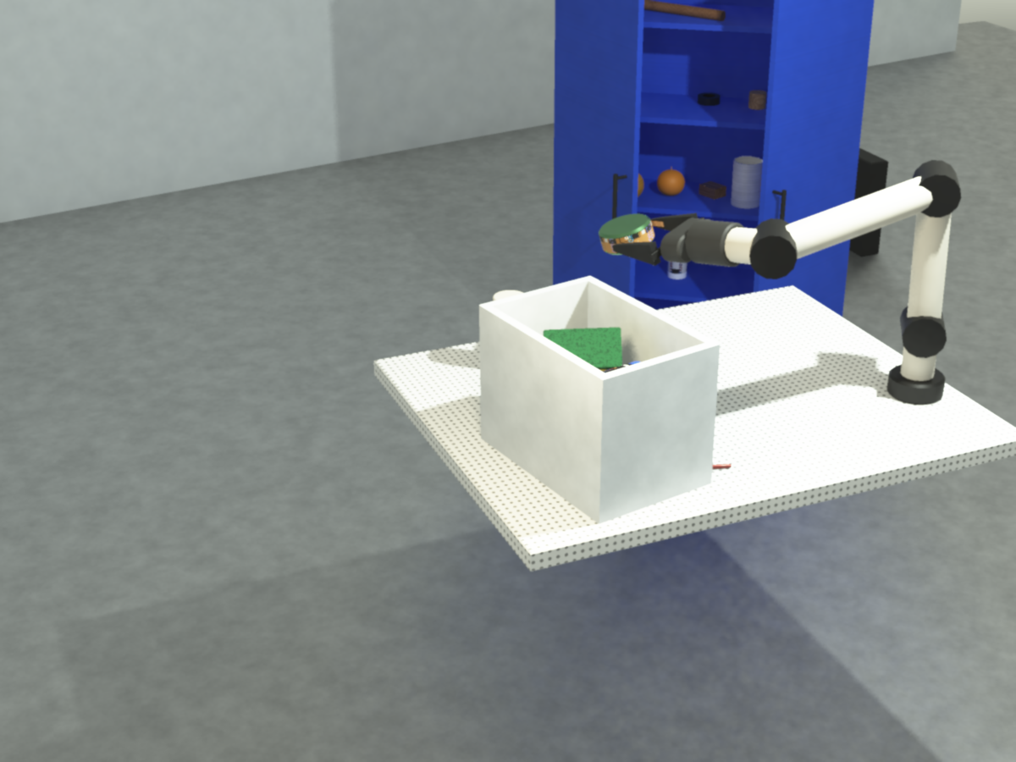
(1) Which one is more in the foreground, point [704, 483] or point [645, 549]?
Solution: Point [704, 483]
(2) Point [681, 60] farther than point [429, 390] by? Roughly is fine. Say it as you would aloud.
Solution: Five feet
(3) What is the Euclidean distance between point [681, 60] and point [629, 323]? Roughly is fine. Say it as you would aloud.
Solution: Six feet
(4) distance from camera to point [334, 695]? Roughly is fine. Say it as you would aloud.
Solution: Nine feet
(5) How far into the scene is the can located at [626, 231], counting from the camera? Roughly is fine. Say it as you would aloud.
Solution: Eight feet
